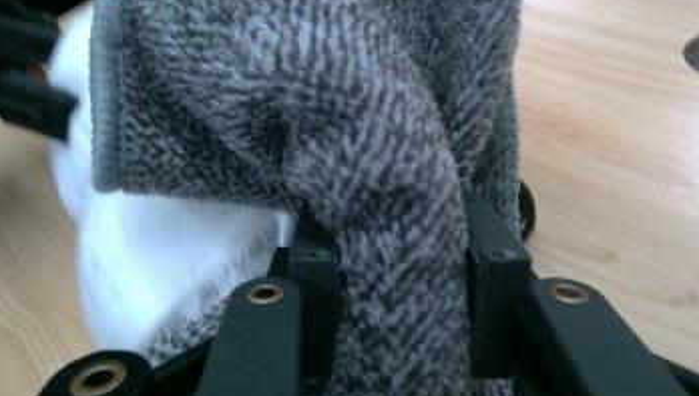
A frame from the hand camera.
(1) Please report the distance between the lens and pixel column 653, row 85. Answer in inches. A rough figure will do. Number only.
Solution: 10
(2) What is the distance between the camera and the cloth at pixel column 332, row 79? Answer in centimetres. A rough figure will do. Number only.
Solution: 8
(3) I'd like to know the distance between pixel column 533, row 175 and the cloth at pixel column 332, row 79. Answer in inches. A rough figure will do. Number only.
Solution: 7
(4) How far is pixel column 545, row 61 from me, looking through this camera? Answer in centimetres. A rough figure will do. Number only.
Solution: 28
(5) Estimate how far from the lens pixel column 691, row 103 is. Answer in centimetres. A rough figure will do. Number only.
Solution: 23
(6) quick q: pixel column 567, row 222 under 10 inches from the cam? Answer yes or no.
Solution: Yes.
